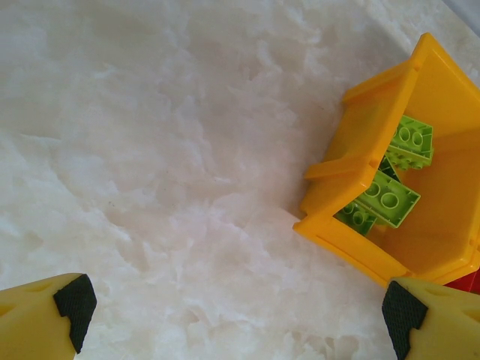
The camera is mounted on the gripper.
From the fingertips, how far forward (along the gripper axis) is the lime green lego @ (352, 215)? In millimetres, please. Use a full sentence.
The approach-axis offset between the TCP and the lime green lego @ (352, 215) is 160 mm.
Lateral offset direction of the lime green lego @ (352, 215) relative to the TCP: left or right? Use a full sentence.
Measured against the claw, the lime green lego @ (352, 215) lies right.
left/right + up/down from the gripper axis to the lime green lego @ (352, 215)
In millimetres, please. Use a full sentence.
Aligning the claw with the lime green lego @ (352, 215) in the tool frame takes 106 mm right and 73 mm down.
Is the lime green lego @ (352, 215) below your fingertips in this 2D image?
No.
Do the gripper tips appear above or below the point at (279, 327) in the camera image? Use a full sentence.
The gripper tips appear above the point at (279, 327) in the camera image.
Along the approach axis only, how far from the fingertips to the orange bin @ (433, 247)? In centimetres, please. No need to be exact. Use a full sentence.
Looking down the gripper's axis, the fingertips are behind the orange bin @ (433, 247) by 13 cm.
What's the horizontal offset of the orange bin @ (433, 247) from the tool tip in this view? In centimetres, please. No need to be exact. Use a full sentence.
Seen from the wrist camera, the orange bin @ (433, 247) is offset from the fingertips by 17 cm right.
